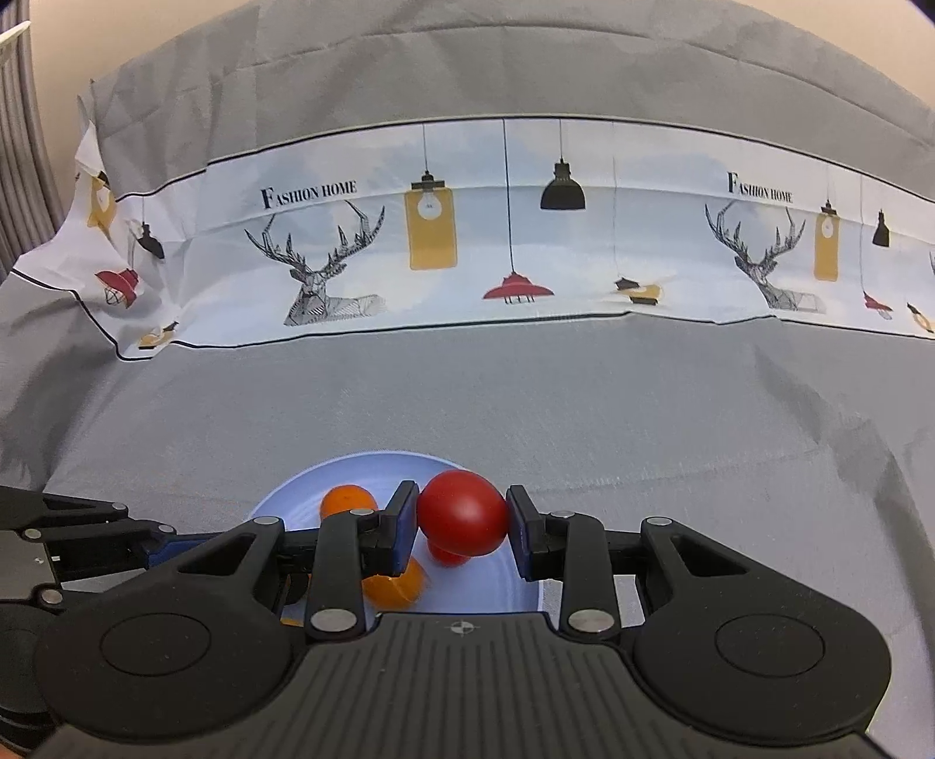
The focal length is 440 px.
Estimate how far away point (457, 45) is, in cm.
41.7
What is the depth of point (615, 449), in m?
0.331
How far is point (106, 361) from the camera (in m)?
0.427
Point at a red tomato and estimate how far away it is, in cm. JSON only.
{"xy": [462, 515], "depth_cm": 12.8}
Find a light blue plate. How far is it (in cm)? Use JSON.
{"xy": [482, 586], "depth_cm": 25.3}
